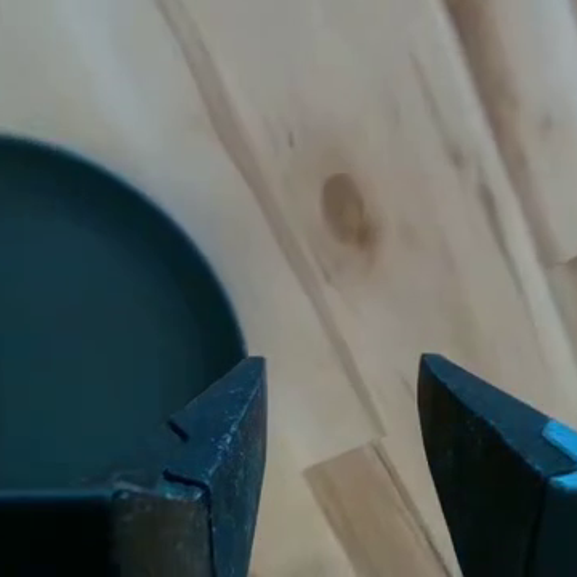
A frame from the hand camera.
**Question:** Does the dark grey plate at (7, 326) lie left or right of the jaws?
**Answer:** Left.

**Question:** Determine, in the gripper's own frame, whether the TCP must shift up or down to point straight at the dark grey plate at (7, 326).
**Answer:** Down.

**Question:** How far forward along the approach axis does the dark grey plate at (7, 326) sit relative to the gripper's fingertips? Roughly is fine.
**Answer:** 0.11 m.

